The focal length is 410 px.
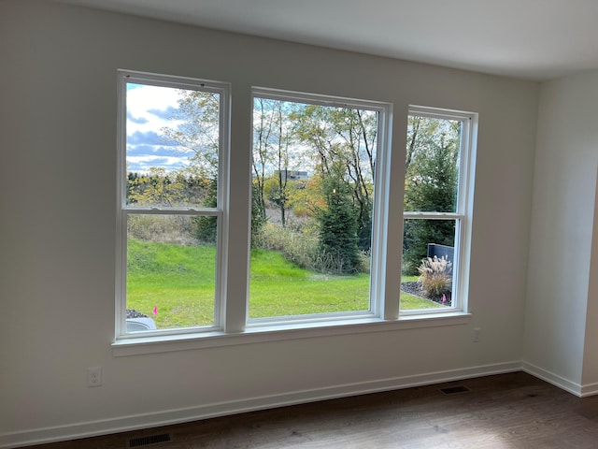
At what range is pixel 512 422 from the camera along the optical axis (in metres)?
2.83

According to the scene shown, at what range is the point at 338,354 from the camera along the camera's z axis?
3088mm

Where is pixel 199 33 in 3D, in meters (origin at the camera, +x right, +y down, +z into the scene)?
(-0.62, -1.20, 2.59)

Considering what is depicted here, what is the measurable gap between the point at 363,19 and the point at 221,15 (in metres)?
0.82

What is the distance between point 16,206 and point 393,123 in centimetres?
254

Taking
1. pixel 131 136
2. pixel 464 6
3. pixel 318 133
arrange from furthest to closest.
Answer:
pixel 318 133, pixel 131 136, pixel 464 6

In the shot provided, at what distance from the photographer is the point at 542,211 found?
3.59 meters

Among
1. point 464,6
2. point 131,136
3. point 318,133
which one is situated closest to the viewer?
point 464,6

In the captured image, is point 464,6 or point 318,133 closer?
point 464,6

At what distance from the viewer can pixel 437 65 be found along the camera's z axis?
323cm

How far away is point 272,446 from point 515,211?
109 inches

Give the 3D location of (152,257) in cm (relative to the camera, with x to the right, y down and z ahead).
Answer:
(-95, 22, 269)

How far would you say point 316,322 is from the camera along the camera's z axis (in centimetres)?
309

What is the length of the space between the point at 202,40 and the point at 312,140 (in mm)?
1008

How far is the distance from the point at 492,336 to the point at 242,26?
3.20 metres

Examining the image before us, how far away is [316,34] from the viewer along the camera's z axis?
2.64m

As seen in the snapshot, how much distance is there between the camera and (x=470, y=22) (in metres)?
2.38

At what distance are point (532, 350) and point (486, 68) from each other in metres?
2.46

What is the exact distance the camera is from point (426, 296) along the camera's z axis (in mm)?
3480

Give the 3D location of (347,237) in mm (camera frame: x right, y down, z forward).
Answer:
(375, 98, 3225)

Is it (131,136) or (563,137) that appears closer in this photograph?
(131,136)

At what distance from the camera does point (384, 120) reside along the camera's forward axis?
320 cm
